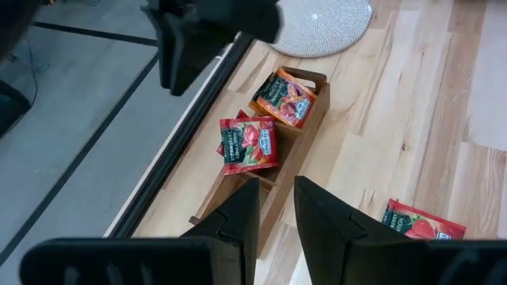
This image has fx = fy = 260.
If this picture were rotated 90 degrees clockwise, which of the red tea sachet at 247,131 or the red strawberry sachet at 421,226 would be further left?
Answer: the red strawberry sachet
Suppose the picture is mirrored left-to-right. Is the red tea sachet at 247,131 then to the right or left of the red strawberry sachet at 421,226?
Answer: right
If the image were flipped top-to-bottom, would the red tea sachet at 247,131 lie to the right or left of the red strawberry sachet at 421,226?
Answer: left
